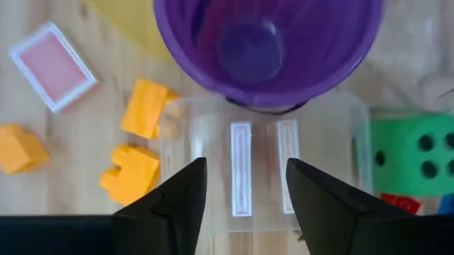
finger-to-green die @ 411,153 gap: 20 centimetres
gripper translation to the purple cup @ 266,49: right 4 centimetres; up 5 centimetres; forward 21 centimetres
